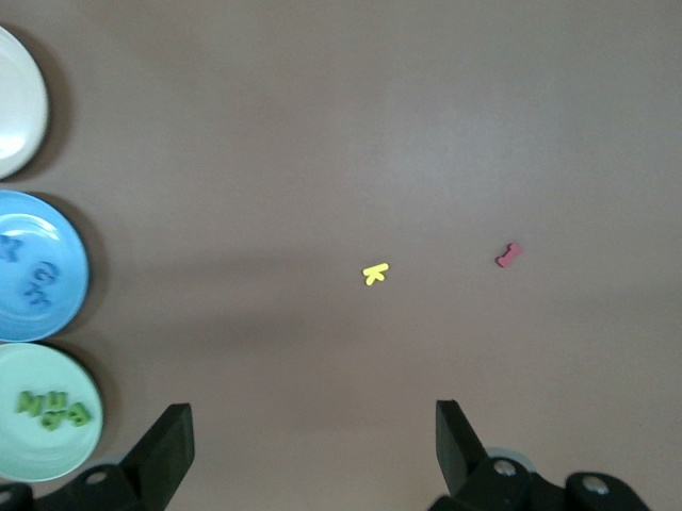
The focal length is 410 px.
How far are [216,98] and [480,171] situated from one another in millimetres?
348

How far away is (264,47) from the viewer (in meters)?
0.51

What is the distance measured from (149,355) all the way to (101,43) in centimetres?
40.9

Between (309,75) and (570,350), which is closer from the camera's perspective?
(309,75)

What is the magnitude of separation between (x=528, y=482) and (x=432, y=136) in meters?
0.48

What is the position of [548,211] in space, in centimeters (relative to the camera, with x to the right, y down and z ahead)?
(26.7, -6.0, 53.4)

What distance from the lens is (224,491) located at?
0.59 meters

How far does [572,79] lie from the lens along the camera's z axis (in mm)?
512

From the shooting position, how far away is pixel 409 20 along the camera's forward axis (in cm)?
50.5

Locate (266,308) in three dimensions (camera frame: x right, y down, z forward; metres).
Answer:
(-0.102, 0.069, 0.554)

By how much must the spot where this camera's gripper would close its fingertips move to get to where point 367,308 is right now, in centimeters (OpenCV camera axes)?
(4.3, 0.9, 39.0)

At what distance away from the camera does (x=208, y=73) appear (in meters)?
0.52

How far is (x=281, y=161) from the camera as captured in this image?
529 mm

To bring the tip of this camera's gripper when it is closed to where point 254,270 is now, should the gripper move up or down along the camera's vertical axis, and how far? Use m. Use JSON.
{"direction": "up", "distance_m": 0.042}

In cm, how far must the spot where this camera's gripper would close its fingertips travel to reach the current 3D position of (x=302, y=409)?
43.9

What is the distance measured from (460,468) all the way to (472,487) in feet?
0.07

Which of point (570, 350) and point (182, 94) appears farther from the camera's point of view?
point (570, 350)

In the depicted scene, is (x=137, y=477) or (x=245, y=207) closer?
(x=137, y=477)

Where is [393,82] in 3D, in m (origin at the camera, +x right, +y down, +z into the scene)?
(0.063, -0.219, 0.515)

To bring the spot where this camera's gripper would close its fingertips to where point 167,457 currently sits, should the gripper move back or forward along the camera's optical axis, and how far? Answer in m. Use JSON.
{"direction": "back", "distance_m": 0.038}

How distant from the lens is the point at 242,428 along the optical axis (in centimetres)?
57.8

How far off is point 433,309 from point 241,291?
258 millimetres

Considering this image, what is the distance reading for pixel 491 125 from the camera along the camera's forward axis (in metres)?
0.52

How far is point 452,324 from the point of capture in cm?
55.6

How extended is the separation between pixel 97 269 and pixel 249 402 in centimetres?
27.4
